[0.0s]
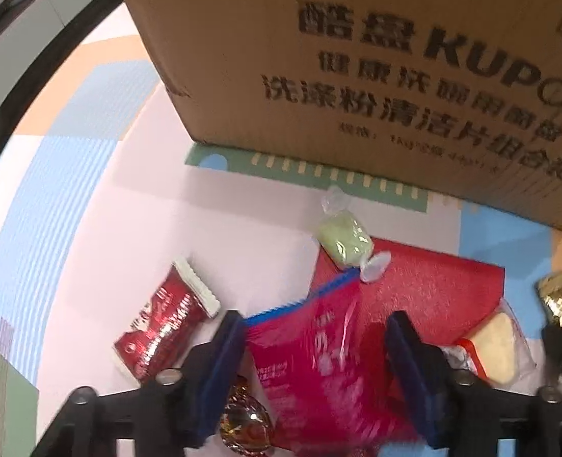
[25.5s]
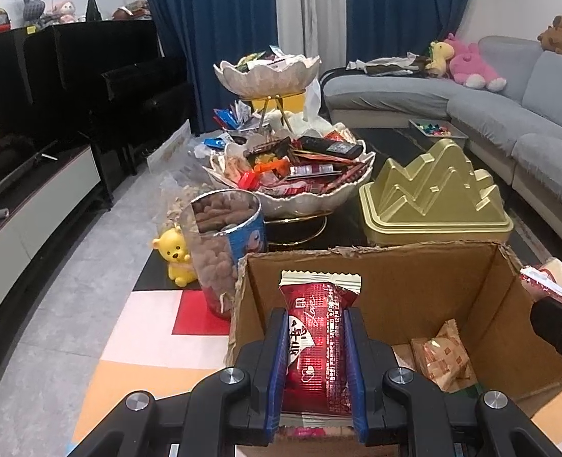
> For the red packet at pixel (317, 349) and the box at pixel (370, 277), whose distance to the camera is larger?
box
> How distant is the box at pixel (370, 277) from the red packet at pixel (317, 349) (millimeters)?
168
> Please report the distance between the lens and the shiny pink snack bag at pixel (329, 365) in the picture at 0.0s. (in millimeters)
93
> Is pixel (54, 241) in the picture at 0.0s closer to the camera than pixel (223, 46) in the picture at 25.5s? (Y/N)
Y
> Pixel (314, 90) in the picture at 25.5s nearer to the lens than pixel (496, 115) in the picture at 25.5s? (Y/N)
Y
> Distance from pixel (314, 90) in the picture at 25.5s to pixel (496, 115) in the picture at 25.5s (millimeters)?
1062
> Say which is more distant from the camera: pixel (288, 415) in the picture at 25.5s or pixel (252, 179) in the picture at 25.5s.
pixel (252, 179) in the picture at 25.5s
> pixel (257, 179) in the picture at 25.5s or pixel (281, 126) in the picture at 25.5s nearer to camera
pixel (257, 179) in the picture at 25.5s
